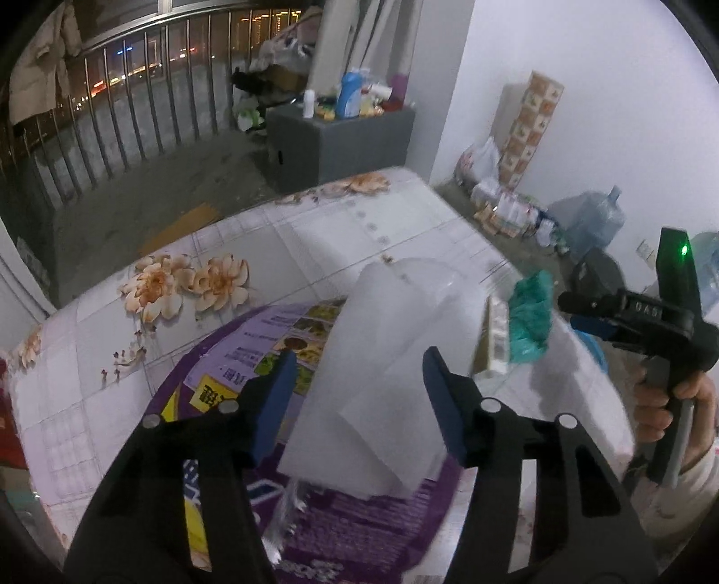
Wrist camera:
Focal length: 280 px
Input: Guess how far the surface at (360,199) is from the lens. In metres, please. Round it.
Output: approx. 0.4 m
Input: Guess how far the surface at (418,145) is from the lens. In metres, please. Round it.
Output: approx. 1.3 m
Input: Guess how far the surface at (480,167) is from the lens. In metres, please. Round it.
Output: approx. 1.3 m
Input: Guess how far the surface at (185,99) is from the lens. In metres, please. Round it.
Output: approx. 1.4 m
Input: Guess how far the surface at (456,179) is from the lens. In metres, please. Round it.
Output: approx. 1.5 m
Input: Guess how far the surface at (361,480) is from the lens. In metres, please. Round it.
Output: approx. 0.1 m
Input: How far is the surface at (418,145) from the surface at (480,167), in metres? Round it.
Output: approx. 0.4 m
